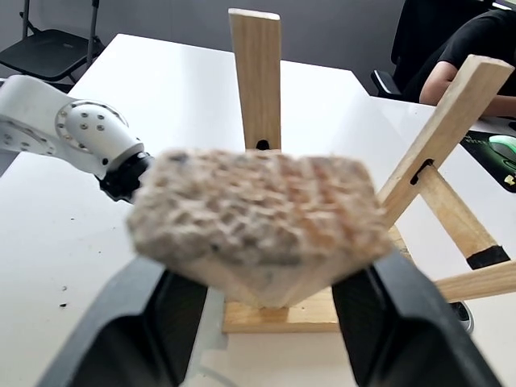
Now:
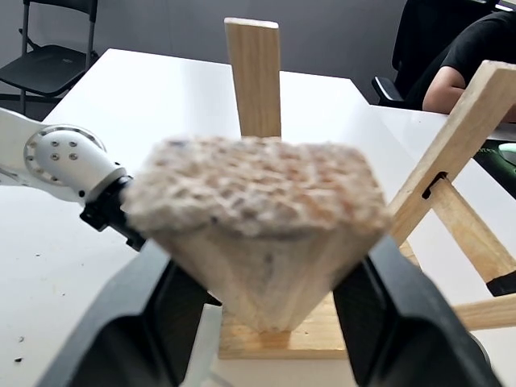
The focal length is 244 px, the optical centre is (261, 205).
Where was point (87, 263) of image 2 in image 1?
[118, 227]
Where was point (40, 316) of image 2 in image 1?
[80, 270]
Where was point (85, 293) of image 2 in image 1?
[119, 252]
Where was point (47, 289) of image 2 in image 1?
[84, 248]
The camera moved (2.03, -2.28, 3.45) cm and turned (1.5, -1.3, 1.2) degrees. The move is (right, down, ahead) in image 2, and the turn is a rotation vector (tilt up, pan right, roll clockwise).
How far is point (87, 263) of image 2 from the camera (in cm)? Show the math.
Match in image 1: (118, 227)
Lens distortion: small
Corrected for the turn = (118, 227) rotated by (-1.5, 1.3, -1.2) degrees = (125, 236)
Shift in x = 125 − 87 = 38 px
Pixels from centre = 125 − 261 = -136 px
Depth = (focal length × move right − pixels from centre × move ahead) / shift = (244 × 2.03 − (-136) × 3.45) / 38 = (495.32 − (-469.2)) / 38 = 964.52 / 38 = 25.4 cm
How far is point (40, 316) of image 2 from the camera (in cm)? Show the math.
Match in image 1: (80, 270)
Lens distortion: small
Corrected for the turn = (80, 270) rotated by (-1.5, 1.3, -1.2) degrees = (89, 279)
Shift in x = 89 − 40 = 49 px
Pixels from centre = 89 − 261 = -172 px
Depth = (focal length × move right − pixels from centre × move ahead) / shift = (244 × 2.03 − (-172) × 3.45) / 49 = (495.32 − (-593.4)) / 49 = 1088.72 / 49 = 22.2 cm
